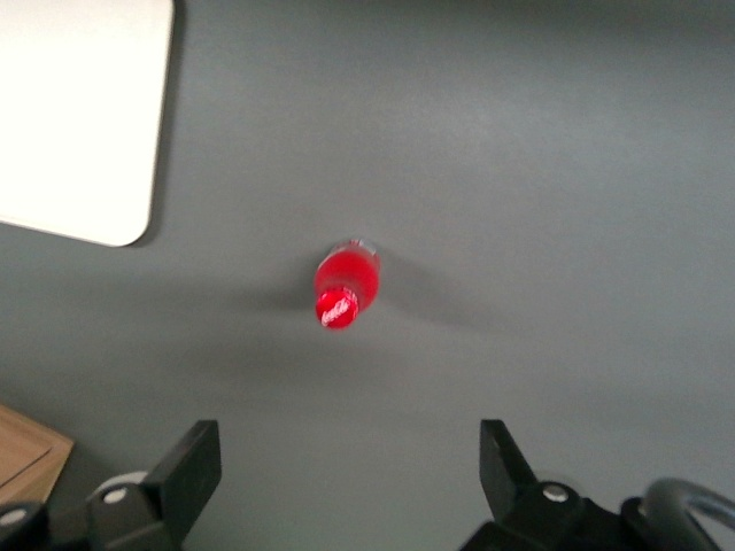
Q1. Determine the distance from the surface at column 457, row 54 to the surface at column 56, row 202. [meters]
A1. About 0.419 m.

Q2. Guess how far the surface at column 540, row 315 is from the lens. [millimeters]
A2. About 457 mm.

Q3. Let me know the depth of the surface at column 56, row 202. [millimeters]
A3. About 438 mm.

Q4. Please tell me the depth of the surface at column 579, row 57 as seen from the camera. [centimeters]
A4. About 41.6 cm.

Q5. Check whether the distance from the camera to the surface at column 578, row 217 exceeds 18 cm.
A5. Yes.

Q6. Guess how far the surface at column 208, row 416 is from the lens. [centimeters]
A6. About 48.0 cm.

